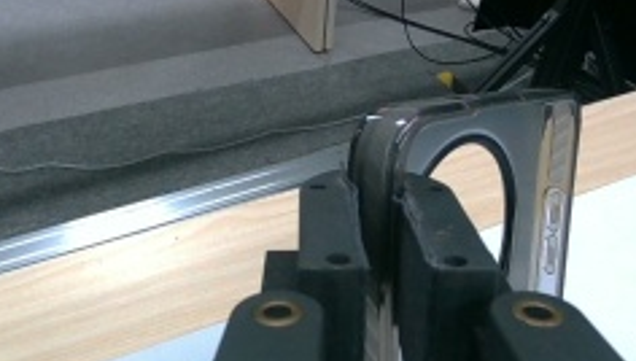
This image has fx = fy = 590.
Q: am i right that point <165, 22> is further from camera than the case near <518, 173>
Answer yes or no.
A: yes
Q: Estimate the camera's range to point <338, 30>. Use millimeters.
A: roughly 1937 millimeters
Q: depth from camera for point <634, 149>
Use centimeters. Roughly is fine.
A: roughly 47 centimeters
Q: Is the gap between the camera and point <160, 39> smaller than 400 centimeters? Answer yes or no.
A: yes
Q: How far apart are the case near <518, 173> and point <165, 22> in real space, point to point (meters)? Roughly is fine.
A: roughly 1.95 meters
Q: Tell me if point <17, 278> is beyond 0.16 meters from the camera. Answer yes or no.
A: yes
